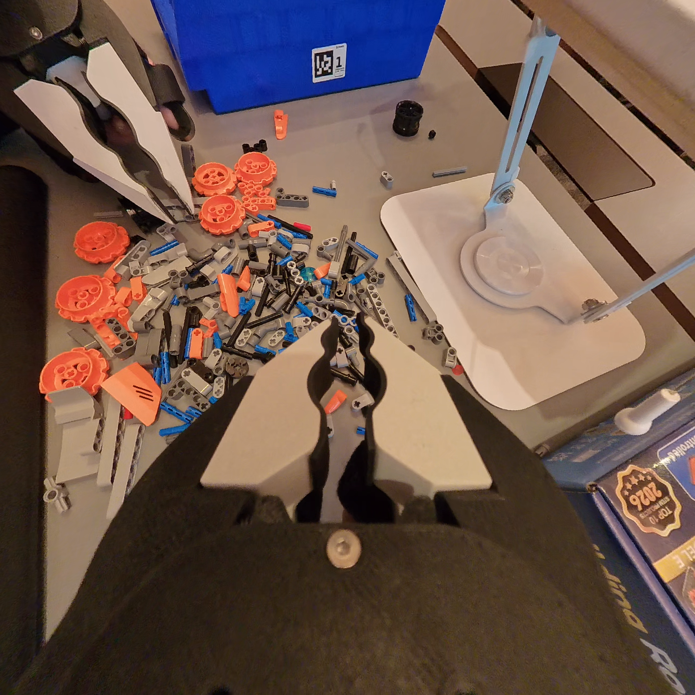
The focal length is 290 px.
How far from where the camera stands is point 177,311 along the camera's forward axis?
0.23 m

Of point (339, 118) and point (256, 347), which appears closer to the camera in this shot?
point (256, 347)

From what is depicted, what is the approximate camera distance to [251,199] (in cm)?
27.2

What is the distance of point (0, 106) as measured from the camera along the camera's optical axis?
0.581 feet

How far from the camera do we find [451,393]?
0.09m

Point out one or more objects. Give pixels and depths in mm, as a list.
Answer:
- blue bin (263,56): 292 mm
- grey table (375,150): 321 mm

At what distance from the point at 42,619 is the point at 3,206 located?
293 millimetres

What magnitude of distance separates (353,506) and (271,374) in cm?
13.6

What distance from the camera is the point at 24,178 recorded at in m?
0.25

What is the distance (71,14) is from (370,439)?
0.978 feet

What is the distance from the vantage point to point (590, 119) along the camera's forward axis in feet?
1.22

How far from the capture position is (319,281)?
24.3 cm

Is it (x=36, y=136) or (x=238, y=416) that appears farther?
(x=36, y=136)

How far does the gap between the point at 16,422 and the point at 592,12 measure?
35.9 centimetres

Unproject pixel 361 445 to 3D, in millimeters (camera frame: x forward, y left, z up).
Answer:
(203, -9, -68)

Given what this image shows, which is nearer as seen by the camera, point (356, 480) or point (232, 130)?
point (356, 480)

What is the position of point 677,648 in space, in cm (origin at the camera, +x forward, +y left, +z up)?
(13.0, -14.8, -13.5)

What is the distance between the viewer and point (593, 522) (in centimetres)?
14.9
